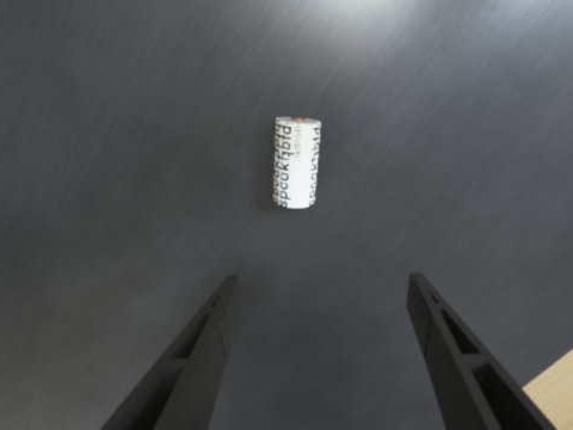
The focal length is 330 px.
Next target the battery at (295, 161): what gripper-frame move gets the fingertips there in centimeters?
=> Left by 1.6 cm, up by 3.3 cm, forward by 7.4 cm
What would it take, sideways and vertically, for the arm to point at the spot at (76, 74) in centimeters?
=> Left by 13.9 cm, up by 7.8 cm
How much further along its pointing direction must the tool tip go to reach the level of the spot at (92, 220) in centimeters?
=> 9.3 cm
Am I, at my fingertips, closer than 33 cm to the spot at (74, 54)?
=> Yes
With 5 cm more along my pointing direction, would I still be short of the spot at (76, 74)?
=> Yes
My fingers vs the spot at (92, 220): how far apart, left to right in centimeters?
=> Left by 15.6 cm
